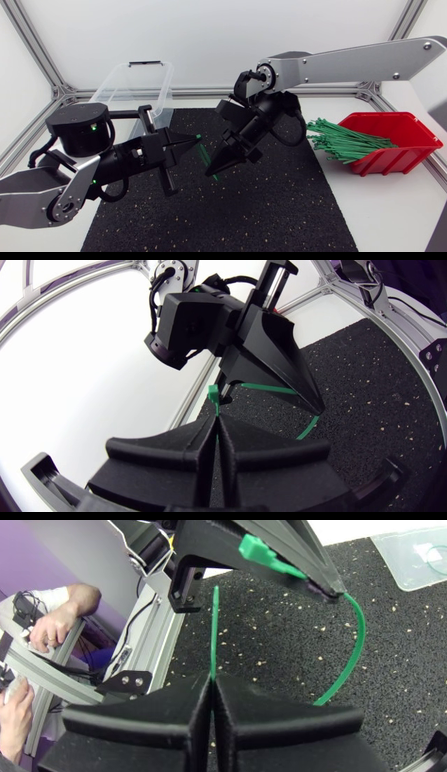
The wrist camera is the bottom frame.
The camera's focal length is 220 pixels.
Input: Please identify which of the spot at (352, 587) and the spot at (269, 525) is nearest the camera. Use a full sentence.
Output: Between the spot at (352, 587) and the spot at (269, 525), the one closer to the camera is the spot at (269, 525).
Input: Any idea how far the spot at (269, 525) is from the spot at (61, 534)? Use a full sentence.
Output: From the spot at (269, 525) to the spot at (61, 534) it is 155.8 centimeters.
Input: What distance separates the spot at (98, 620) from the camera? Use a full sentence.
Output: Looking through the camera, the spot at (98, 620) is about 148.4 centimeters away.
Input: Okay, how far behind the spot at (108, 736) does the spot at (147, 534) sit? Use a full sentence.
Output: Along the viewing axis, the spot at (147, 534) lies beyond the spot at (108, 736) by 27.0 centimeters.
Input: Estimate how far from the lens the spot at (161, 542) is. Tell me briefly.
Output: The spot at (161, 542) is at a depth of 34.0 centimeters.
